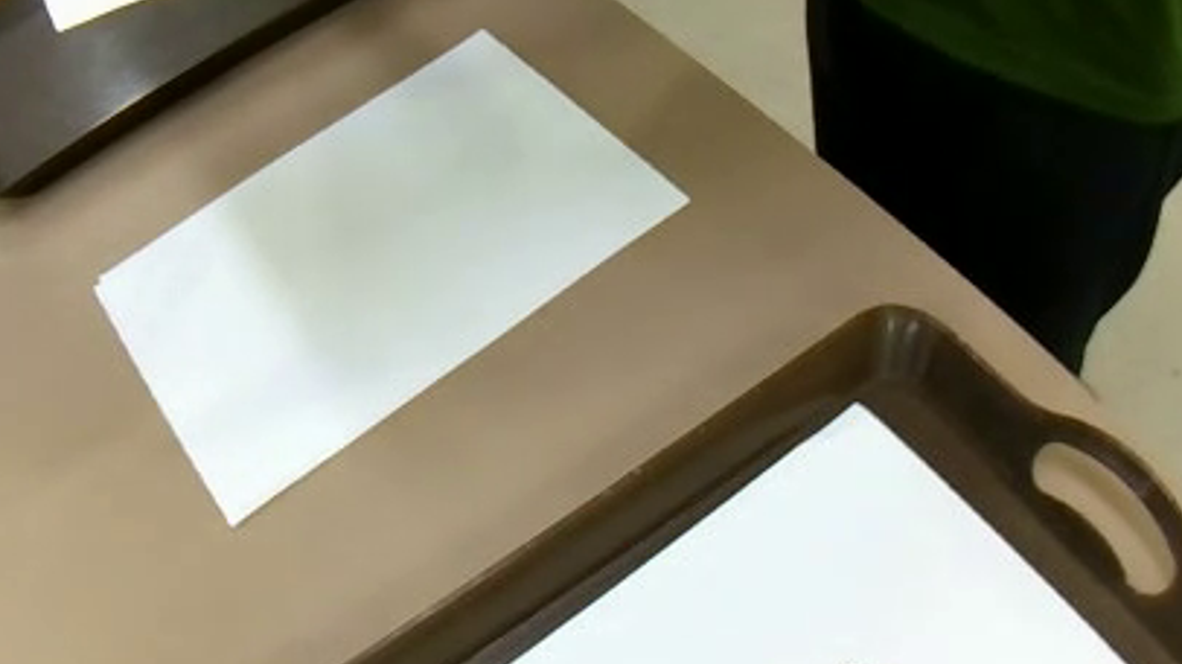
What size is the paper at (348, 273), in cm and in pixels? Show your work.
Actual size ≈ 29.7 cm
Endpoints: (161, 405), (581, 110)
Size in the image = √((581 − 161)² + (405 − 110)²) = 513 px
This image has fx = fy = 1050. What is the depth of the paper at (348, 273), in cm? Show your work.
Distance from the camera = focal length × actual size ÷ size in the image = 1050 × 29.7 ÷ 513 = 60.8 cm
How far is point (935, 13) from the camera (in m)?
0.63
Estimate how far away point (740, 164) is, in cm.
56.9
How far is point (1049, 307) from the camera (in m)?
0.80
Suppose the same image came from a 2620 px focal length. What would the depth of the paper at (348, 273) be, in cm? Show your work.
Distance from the camera = focal length × actual size ÷ size in the image = 2620 × 29.7 ÷ 513 = 151.7 cm
